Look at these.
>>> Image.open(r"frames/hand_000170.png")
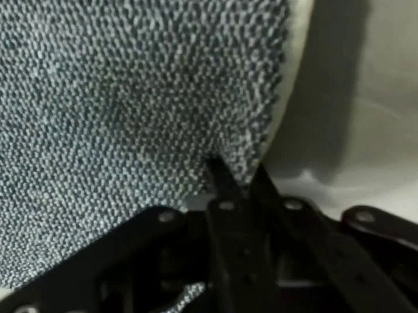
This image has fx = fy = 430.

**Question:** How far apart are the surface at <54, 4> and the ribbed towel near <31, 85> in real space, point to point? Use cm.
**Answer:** 3.5

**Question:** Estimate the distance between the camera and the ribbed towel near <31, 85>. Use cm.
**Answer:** 16.4

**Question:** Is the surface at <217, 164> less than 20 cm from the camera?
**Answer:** Yes

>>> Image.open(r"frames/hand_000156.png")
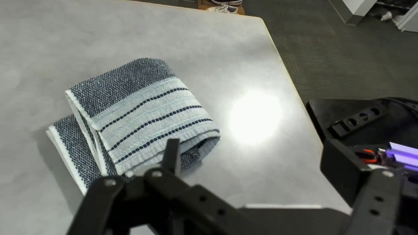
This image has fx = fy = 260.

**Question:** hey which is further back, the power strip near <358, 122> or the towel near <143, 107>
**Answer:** power strip

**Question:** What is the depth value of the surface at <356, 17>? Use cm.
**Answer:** 275.6

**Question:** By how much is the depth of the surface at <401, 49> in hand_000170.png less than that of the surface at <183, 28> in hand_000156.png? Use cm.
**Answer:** 48.6

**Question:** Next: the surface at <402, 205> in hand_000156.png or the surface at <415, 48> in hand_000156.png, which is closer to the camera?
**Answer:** surface at <402, 205> in hand_000156.png

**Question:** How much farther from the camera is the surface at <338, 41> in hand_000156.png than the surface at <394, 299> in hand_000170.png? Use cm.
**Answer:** 242.7

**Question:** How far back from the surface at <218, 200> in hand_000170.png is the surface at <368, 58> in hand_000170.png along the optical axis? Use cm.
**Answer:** 2.1

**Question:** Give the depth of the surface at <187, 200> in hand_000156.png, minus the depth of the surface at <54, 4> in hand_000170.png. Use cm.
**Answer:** -5.8

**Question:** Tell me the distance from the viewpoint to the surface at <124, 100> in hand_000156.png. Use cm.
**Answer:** 39.3

